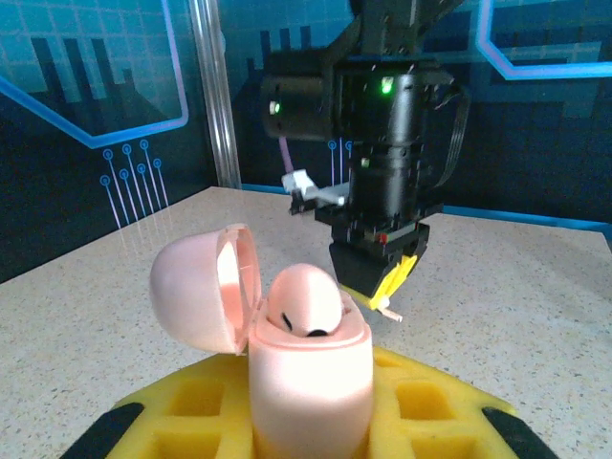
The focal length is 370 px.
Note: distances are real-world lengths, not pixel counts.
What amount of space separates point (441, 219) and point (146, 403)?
1.899 feet

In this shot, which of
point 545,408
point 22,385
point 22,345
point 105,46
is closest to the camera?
point 545,408

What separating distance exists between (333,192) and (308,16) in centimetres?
45.9

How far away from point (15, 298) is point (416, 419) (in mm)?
545

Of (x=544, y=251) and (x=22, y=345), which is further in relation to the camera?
(x=544, y=251)

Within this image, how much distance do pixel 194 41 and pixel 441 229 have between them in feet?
1.930

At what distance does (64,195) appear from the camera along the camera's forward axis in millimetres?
555

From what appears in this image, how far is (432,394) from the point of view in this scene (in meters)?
0.067

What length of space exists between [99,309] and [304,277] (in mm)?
438

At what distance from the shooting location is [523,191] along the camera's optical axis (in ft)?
1.943

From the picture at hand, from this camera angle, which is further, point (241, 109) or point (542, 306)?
point (241, 109)

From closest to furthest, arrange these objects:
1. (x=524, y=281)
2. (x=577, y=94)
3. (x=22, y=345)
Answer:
(x=22, y=345)
(x=524, y=281)
(x=577, y=94)

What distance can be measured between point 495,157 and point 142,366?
573 mm

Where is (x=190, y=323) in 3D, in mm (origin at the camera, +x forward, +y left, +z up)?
(59, 18, -15)

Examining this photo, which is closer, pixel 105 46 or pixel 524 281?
pixel 524 281

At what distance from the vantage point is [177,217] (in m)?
0.670

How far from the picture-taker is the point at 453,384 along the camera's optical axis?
67 mm

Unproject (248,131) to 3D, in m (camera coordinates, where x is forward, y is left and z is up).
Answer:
(0.801, 0.124, 0.210)

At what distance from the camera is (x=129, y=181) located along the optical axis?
649 mm

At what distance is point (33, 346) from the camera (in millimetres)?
371

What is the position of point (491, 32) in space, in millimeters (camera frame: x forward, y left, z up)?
(532, -267, 283)

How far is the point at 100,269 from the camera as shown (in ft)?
1.675

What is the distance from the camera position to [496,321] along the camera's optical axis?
14.14 inches
